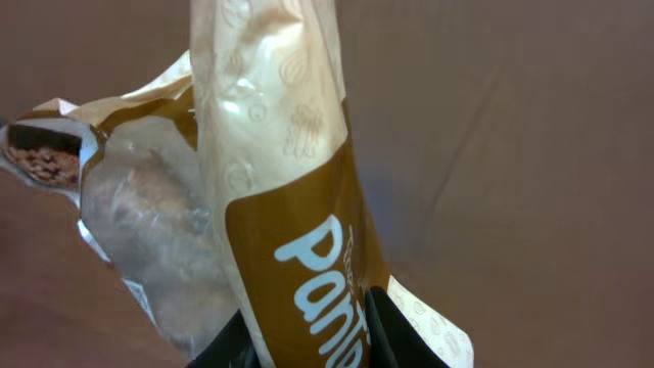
From the viewpoint of this photo, the brown-and-cream snack packet at [276, 153] is 0.05 meters away.
Depth comparison of the spot at [499, 25] and the spot at [112, 77]: the farther is the spot at [112, 77].
In this photo, of the spot at [448, 271] and the spot at [19, 256], the more distant one is the spot at [19, 256].
The distance between the camera and the spot at [370, 346] comes out to 0.08 meters.
